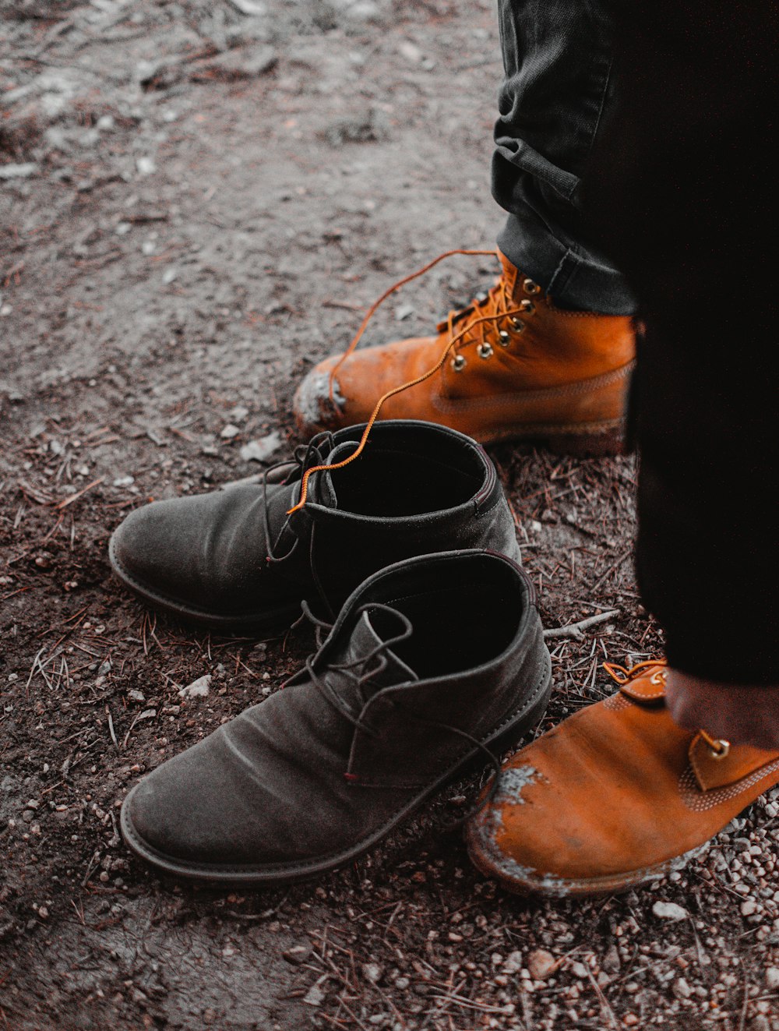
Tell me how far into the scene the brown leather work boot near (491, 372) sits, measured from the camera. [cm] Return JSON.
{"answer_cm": 88.2}

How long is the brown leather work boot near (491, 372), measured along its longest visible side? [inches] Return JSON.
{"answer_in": 11.0}

